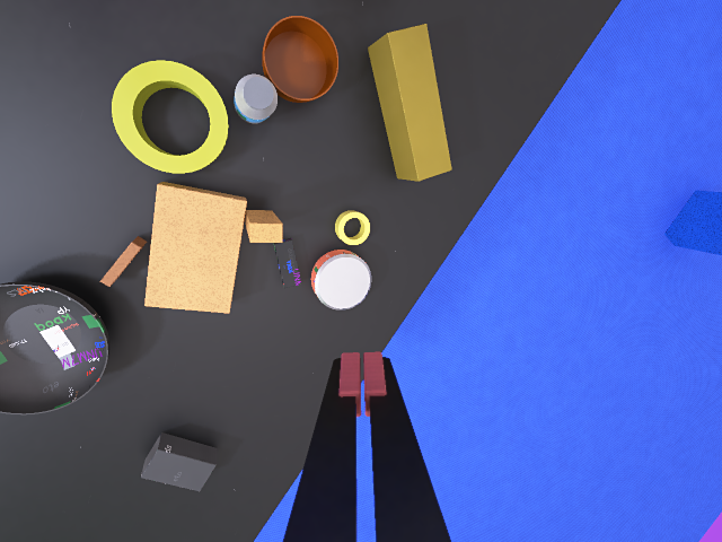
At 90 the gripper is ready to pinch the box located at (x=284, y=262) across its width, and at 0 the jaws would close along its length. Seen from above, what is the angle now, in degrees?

83°

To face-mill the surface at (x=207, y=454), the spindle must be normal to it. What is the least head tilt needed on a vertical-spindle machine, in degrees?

90°

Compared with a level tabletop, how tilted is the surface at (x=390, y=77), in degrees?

89°

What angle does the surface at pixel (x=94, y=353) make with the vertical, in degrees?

53°

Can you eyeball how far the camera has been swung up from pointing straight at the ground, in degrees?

25°

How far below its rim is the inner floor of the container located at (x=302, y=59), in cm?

4 cm

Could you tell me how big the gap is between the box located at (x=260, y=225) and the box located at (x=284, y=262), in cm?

2 cm

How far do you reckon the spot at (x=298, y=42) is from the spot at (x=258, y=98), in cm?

14 cm

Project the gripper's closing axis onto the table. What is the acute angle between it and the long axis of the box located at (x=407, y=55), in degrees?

76°

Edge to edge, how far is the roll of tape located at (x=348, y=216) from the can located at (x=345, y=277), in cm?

1 cm

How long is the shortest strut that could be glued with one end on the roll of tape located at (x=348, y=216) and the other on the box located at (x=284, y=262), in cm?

6 cm

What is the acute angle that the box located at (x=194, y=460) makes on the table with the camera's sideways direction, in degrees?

34°

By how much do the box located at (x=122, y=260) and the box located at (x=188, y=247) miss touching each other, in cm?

1 cm

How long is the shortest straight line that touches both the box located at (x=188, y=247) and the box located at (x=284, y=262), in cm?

4 cm

